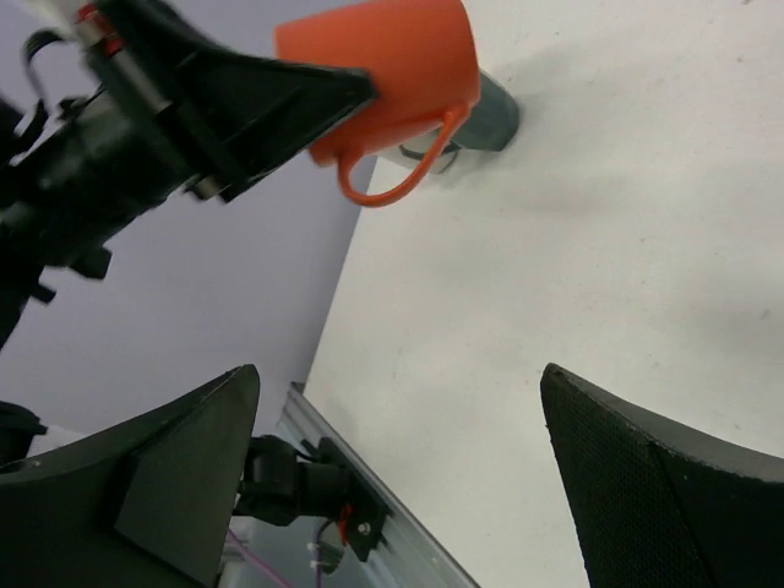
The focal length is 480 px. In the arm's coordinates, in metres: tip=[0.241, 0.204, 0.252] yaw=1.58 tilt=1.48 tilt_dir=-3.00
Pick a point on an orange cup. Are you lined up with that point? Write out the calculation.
Orange cup: at (414, 49)
Spot straight below the gripper: (764, 454)
Error right in the picture ≈ -0.001 m
Error up in the picture ≈ 0.172 m
Picture right, in the arm's axes = (cos(yaw), sin(yaw)) = (cos(1.58), sin(1.58)) = (-0.009, 1.000)
Picture up, in the arm's axes = (-sin(yaw), cos(yaw)) = (-1.000, -0.009)
Move = error right · picture right + error up · picture up = -0.001 · (-0.009, 1.000) + 0.172 · (-1.000, -0.009) = (-0.172, -0.003) m
Goal = tip + move = (0.241, 0.204) + (-0.172, -0.003) = (0.069, 0.201) m
Length of the move = √((-0.172)² + (-0.003)²) = 0.172 m
Lined up (within 0.02 m)? 0.172 ≥ 0.02, so no
